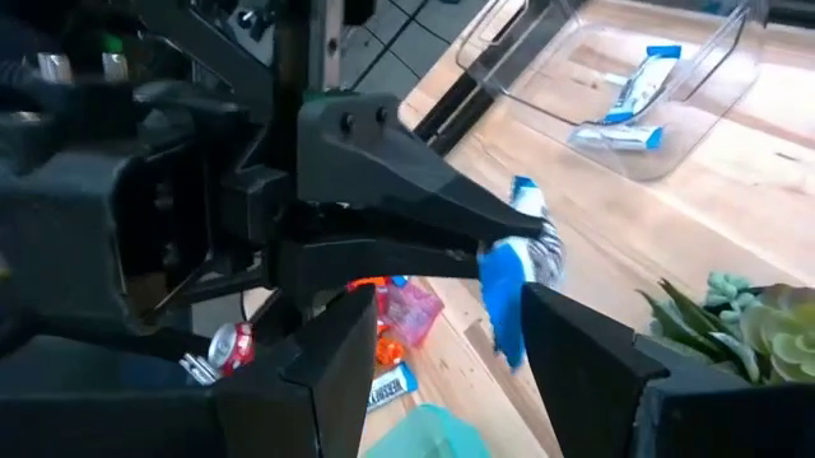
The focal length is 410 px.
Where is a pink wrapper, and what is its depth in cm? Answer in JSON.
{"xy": [414, 304], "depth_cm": 49.3}
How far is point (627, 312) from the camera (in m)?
0.344
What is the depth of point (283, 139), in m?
0.140
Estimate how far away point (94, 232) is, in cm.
9.4
